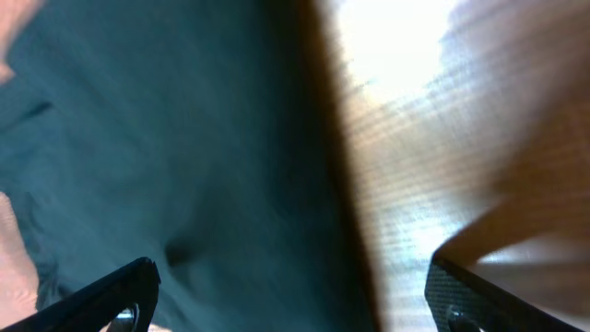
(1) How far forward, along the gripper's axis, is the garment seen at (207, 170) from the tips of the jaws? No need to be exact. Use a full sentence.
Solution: Projected onto the approach axis, the distance from the fingertips to the garment seen at (207, 170) comes to 4 cm.
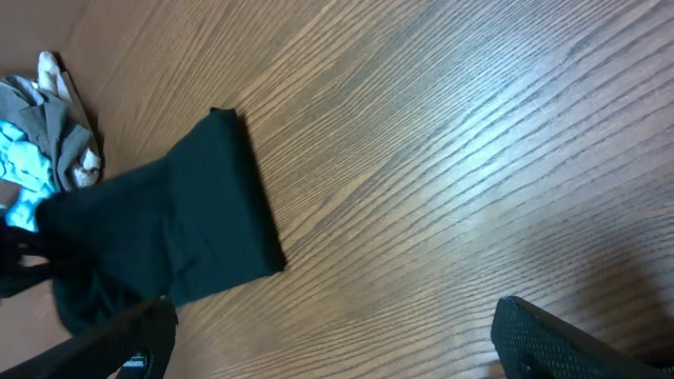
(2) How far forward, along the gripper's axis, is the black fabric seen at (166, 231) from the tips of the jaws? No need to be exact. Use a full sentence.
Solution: Projected onto the approach axis, the distance from the fingertips to the black fabric seen at (166, 231) comes to 33 cm.
